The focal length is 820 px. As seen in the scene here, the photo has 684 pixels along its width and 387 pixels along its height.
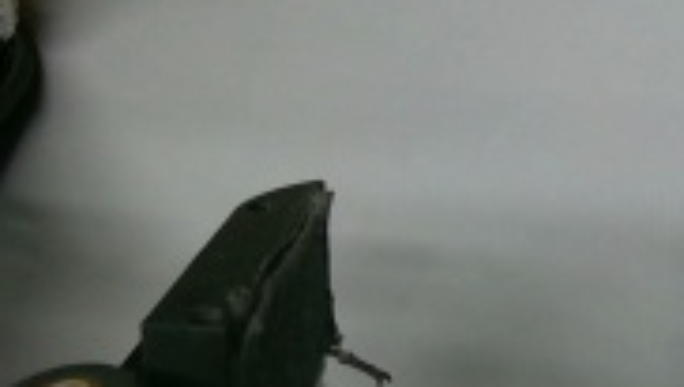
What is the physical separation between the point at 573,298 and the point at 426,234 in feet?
0.093

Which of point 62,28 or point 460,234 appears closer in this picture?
point 460,234

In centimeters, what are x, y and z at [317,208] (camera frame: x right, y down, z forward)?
(-0.2, 0.2, 9.4)

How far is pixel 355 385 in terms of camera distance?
0.426 feet

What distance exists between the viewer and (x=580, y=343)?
0.120 metres

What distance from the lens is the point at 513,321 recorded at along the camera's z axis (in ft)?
0.414

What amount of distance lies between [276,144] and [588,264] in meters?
0.067

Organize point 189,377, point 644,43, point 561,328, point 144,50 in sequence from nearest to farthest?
point 189,377 → point 561,328 → point 644,43 → point 144,50

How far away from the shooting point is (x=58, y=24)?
21.1cm

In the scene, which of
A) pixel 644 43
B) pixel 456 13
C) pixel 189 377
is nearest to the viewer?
pixel 189 377

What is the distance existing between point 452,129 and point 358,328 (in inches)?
1.63

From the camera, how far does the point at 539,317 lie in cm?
12.5

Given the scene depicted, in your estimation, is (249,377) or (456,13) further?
(456,13)

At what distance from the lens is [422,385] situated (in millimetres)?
126

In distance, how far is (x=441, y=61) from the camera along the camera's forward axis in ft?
0.530

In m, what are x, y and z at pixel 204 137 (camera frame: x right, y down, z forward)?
(-0.027, -0.011, 0.172)

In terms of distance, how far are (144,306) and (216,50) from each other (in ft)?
0.201

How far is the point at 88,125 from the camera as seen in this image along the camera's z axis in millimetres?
186

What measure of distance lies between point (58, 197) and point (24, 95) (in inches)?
1.39

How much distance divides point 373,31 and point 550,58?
3.9 cm

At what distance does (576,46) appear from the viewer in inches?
5.98

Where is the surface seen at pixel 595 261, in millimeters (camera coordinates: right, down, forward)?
(41, 11, 127)

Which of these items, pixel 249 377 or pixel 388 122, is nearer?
pixel 249 377
